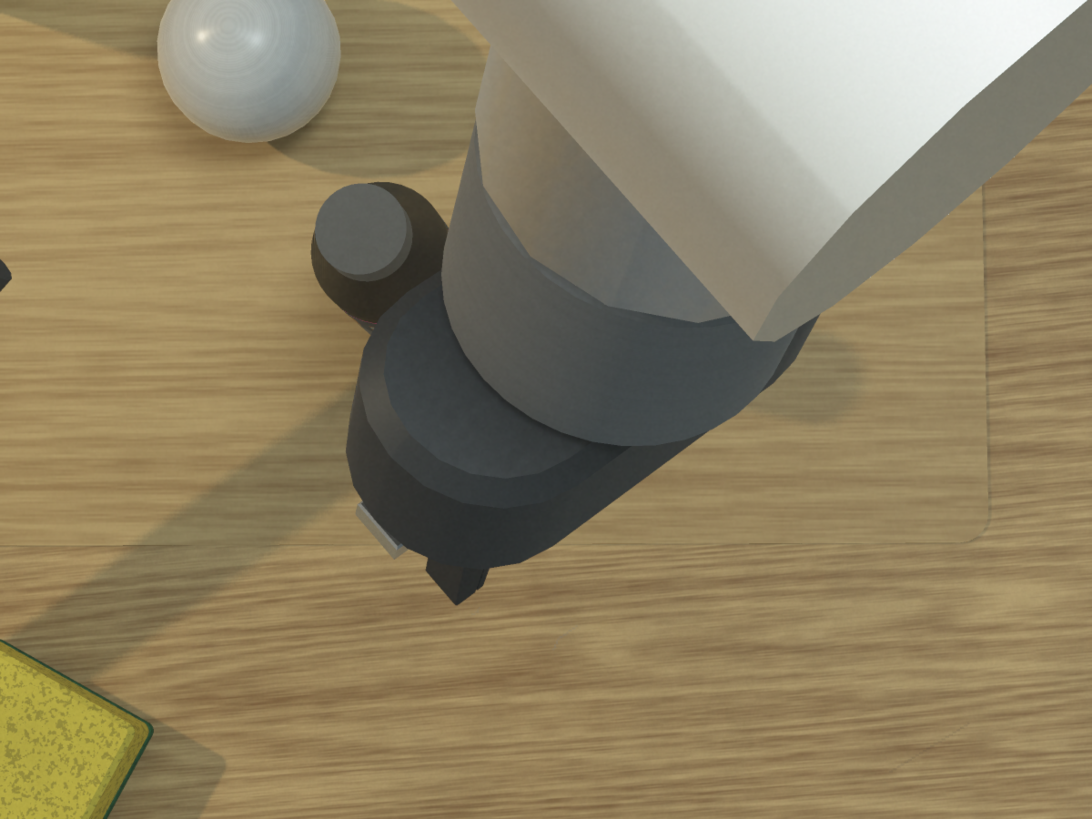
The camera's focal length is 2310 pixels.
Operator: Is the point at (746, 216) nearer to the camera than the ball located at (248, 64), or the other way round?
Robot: The point at (746, 216)
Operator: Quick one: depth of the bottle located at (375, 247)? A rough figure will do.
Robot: 744 mm
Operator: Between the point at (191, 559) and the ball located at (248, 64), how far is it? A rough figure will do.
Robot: 185 mm
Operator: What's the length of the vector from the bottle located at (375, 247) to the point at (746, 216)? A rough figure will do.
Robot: 427 mm
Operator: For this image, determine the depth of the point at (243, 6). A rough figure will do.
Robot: 813 mm
